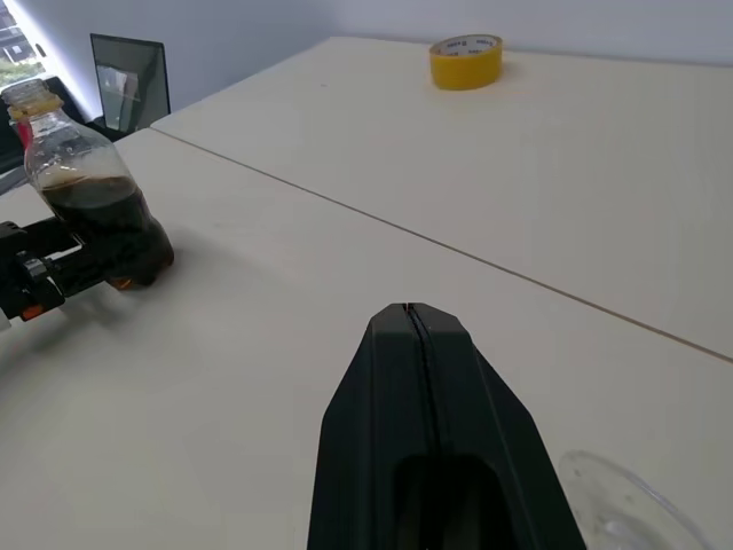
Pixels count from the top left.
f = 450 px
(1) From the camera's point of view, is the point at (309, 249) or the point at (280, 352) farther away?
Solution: The point at (309, 249).
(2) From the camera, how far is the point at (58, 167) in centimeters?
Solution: ~30.9 centimetres.
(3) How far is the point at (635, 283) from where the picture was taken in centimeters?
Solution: ~27.8 centimetres.
